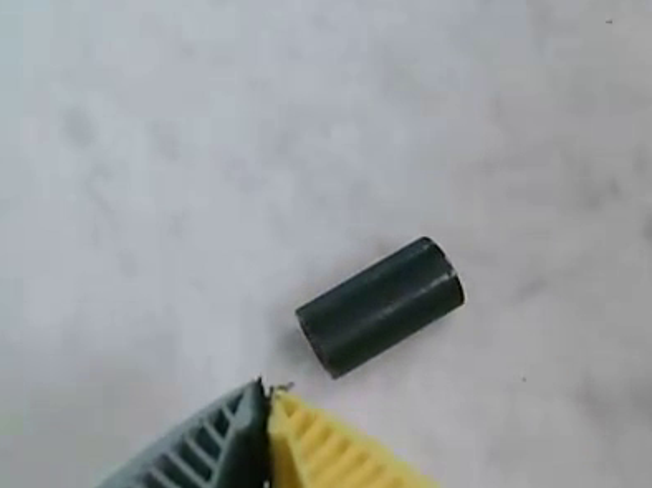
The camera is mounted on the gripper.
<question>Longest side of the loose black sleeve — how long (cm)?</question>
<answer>Approximately 3.7 centimeters.</answer>
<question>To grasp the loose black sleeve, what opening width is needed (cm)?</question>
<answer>Approximately 1.8 centimeters.</answer>
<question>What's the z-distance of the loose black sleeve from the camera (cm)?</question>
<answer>Approximately 16.7 centimeters.</answer>
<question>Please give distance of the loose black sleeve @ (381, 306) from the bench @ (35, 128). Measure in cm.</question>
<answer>Approximately 10.7 centimeters.</answer>
